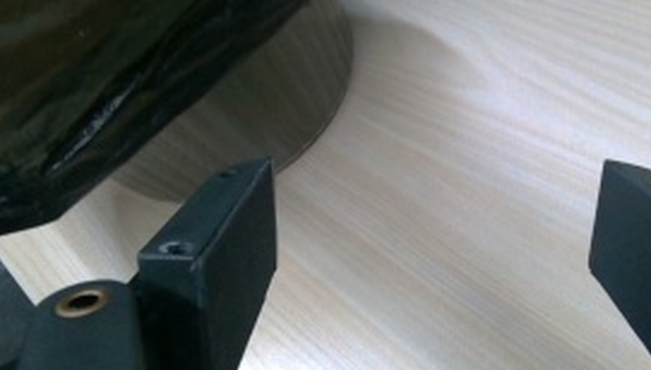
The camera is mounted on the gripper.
From the viewpoint of this shot, is pixel (193, 68) under 0.3 metres away? -> Yes.
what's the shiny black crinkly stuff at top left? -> looks like a plastic bag or liner
Given pixel (6, 229) and pixel (527, 135), return the one closer to the camera. -> pixel (6, 229)
What's the depth of pixel (251, 243) in this frame in meters? -> 0.090
Compute the depth of the bag at pixel (68, 10) in camera coordinates. I need it in meters. -> 0.127
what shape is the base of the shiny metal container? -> Its base looks round.
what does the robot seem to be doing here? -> The open gripper is positioned low over a table beside a metal container, but the exact task isn't clear.
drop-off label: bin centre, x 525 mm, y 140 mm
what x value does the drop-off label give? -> 525 mm
